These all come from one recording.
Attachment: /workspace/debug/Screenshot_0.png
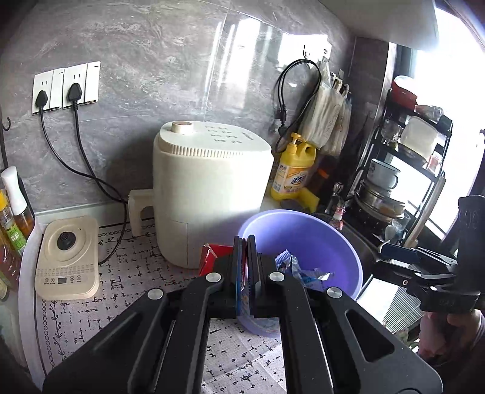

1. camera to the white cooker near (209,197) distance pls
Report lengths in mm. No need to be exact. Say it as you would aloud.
Two hundred sixty-seven millimetres.
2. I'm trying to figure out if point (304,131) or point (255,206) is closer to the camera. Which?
Point (255,206).
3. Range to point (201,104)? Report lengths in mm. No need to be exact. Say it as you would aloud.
Four hundred millimetres.
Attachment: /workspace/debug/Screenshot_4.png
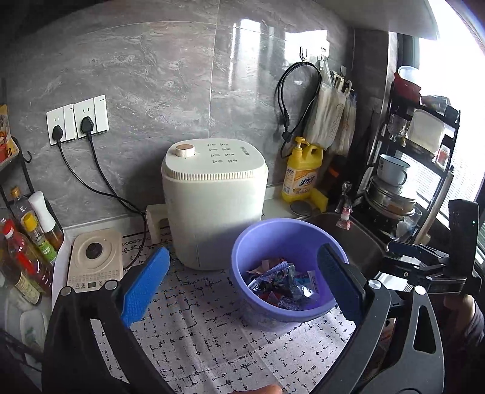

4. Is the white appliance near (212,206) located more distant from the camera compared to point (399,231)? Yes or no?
No.
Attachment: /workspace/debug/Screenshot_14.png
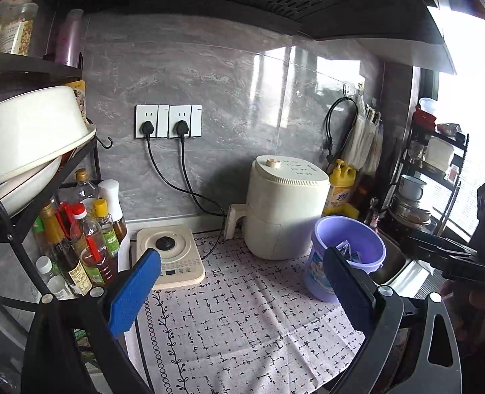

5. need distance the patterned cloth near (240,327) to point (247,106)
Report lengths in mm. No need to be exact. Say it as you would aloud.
Five hundred sixty-six millimetres.
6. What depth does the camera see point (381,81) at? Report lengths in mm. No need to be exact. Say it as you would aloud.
Seven hundred eleven millimetres.
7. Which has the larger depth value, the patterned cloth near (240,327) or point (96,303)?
The patterned cloth near (240,327).
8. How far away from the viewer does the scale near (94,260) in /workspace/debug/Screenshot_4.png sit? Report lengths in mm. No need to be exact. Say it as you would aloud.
Three hundred thirty-eight millimetres.
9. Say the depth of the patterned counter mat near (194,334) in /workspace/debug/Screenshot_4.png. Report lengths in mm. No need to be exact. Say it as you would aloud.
Two hundred seventy-seven millimetres.
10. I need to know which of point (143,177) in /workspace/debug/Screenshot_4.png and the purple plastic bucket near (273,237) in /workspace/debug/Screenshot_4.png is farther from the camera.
Point (143,177) in /workspace/debug/Screenshot_4.png.
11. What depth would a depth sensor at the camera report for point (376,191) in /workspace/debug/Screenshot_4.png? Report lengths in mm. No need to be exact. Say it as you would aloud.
Five hundred forty-four millimetres.
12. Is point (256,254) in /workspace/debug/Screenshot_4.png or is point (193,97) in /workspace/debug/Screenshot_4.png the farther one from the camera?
Point (193,97) in /workspace/debug/Screenshot_4.png.
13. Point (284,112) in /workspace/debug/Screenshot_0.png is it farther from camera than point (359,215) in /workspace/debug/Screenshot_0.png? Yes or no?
No.
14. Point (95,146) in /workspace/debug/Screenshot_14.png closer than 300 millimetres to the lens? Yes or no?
No.
